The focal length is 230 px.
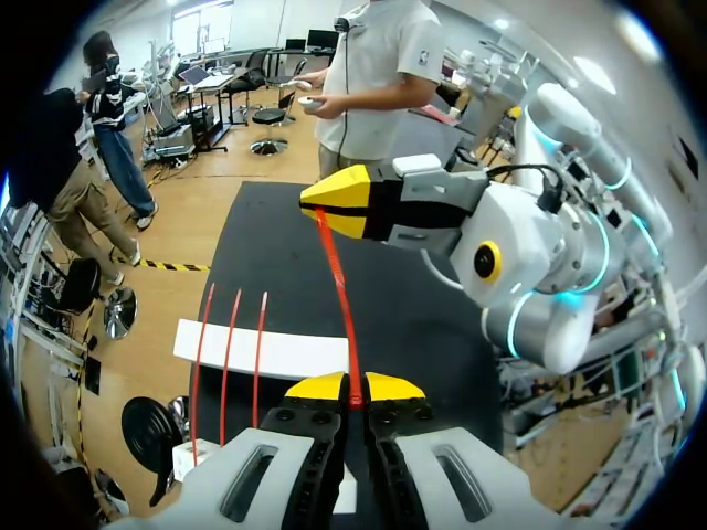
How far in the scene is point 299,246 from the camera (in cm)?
53.8

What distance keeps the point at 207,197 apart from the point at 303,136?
1265 millimetres

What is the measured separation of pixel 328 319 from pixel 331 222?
0.335 m

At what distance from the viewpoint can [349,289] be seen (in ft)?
1.671

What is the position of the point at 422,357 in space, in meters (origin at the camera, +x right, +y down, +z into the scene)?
(0.136, 0.180, 0.466)

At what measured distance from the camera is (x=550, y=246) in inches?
5.02

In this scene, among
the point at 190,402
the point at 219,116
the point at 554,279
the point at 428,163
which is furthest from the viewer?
the point at 219,116

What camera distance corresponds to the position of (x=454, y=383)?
447mm

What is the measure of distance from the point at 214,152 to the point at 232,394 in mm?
2375

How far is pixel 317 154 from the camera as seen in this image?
2.059 meters

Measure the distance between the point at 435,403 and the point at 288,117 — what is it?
310.2 cm

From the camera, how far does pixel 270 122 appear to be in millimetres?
1589

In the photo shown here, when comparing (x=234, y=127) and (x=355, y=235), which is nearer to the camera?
(x=355, y=235)

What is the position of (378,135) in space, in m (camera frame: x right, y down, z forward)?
(0.065, -0.461, 0.685)

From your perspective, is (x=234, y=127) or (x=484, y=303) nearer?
(x=484, y=303)

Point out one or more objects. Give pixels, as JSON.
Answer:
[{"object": "red rubber band", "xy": [340, 296]}]

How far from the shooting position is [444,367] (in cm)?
46.3

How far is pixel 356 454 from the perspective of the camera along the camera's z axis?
0.340 meters
